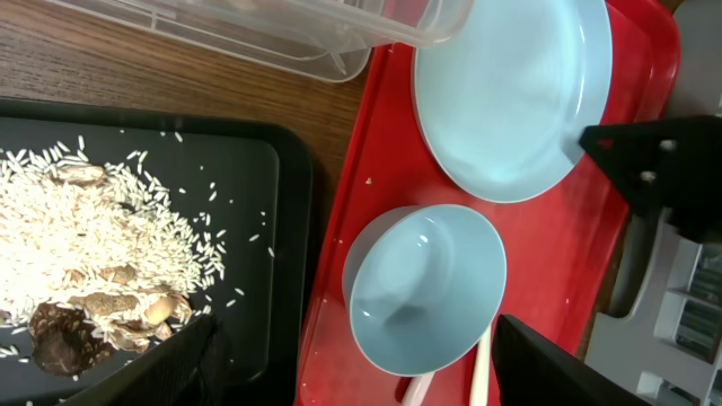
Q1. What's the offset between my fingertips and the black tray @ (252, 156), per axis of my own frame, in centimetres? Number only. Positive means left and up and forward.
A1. (6.5, 0.1, 13.9)

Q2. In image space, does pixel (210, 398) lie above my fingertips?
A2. no

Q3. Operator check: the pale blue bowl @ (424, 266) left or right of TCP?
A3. right

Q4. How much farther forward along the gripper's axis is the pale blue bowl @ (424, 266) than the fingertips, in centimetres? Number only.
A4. 16.1

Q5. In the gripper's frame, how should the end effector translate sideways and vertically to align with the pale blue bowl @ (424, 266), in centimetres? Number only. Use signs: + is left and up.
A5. (-4.9, -9.5)

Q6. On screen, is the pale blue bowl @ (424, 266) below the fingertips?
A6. no

